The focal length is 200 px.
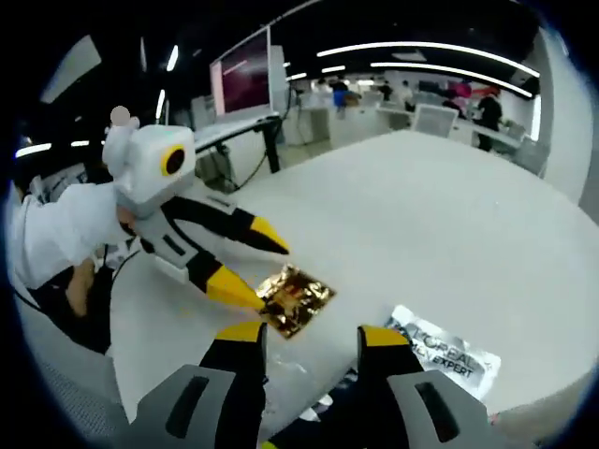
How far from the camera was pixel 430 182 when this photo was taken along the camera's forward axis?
0.326m

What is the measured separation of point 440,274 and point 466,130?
83.01 inches

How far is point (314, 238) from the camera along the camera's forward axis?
9.35 inches

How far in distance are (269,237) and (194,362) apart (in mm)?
141

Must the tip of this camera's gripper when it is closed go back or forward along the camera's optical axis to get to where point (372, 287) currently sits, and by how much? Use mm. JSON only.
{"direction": "forward", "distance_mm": 45}

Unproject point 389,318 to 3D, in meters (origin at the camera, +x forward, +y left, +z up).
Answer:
(0.143, -0.064, -0.070)

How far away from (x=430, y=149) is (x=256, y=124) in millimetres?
519

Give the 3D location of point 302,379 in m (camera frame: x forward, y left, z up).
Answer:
(0.115, 0.007, -0.105)

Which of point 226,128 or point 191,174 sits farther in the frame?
point 226,128

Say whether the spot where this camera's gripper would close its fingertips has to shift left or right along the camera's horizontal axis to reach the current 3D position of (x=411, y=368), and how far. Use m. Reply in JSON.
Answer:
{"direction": "right", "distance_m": 0.030}

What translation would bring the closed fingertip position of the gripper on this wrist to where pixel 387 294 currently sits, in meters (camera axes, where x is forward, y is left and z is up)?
(0.037, -0.056, 0.001)

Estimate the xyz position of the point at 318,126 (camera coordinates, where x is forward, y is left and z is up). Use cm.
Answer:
(299.9, -11.3, 179.6)

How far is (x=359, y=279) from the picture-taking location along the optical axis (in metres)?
0.182

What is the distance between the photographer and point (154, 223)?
12.8 centimetres

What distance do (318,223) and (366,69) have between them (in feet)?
13.254

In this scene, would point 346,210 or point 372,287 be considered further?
point 346,210

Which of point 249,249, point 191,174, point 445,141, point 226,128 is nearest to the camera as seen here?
point 191,174

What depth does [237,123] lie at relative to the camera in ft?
1.245

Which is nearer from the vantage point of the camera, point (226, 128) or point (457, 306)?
point (457, 306)

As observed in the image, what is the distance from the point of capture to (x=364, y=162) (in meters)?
0.431

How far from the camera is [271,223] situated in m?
0.275

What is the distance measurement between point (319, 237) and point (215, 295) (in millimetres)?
141

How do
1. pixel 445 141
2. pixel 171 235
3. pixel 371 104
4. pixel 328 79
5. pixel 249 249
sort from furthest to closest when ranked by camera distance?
pixel 328 79
pixel 371 104
pixel 445 141
pixel 249 249
pixel 171 235

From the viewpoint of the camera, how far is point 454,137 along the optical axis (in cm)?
141.7

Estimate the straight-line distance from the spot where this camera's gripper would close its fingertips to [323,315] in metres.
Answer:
0.033

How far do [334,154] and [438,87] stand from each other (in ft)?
11.620

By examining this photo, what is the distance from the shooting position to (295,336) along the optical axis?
14.4cm
